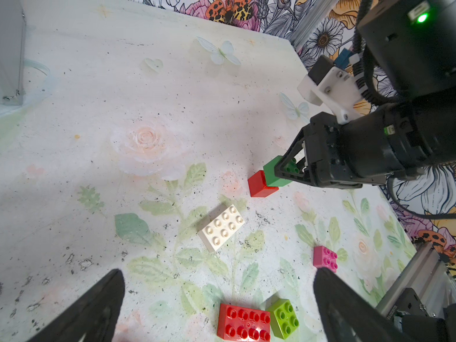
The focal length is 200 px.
Input: left or right of the jaws: the small red brick at column 262, row 184
Tell me briefly.
Output: From what I can see, right.
Input: What's the approach-axis offset to the small red brick at column 262, row 184 from the fingertips? Give it in mm. Tell me briefly.
Output: Still 208 mm.
